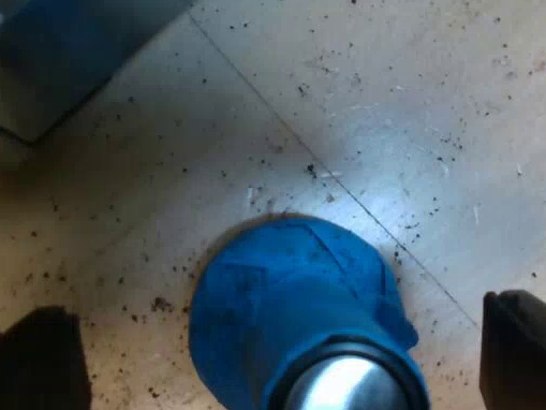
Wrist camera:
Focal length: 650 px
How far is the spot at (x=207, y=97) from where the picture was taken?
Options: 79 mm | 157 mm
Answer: 157 mm
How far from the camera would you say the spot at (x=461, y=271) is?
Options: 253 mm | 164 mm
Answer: 164 mm
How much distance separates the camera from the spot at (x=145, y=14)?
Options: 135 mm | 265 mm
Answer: 135 mm
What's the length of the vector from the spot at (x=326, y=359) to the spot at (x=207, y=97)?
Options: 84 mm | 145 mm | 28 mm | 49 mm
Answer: 84 mm
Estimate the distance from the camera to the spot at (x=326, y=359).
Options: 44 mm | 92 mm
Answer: 92 mm
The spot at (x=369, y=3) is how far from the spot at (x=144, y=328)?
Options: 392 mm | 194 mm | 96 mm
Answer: 96 mm
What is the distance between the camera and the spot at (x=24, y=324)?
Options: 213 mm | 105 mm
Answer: 105 mm
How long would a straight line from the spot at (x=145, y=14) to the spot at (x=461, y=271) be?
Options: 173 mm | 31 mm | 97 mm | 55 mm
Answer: 97 mm
